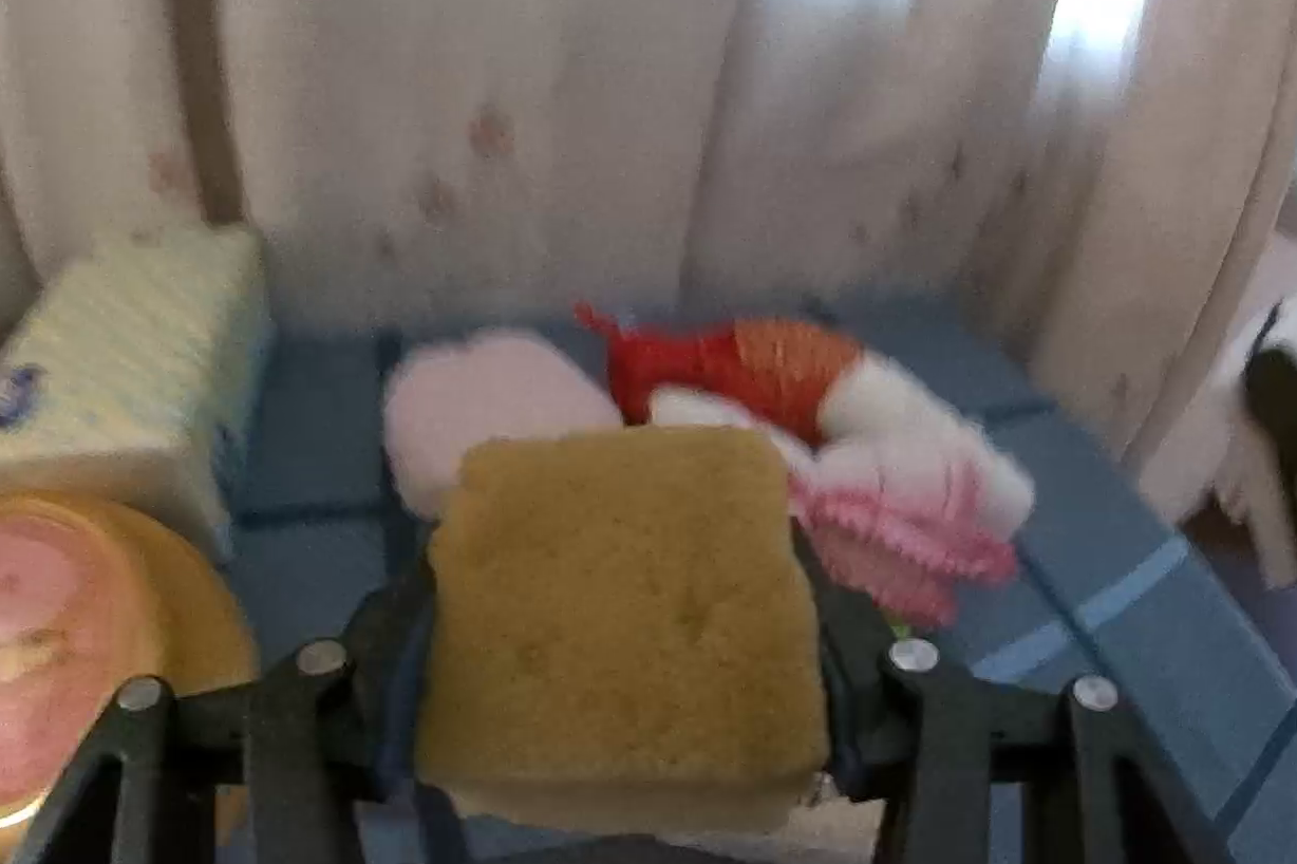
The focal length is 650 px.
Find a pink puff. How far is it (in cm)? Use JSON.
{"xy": [489, 397], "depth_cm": 18.8}
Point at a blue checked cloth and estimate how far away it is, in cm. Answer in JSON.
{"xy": [1112, 577], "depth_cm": 19.0}
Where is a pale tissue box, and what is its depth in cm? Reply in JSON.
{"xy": [119, 365], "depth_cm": 14.6}
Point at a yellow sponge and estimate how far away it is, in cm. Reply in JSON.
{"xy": [626, 598], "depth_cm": 8.5}
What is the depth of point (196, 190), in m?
0.21
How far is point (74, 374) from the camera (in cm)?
13.9
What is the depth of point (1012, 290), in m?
0.37
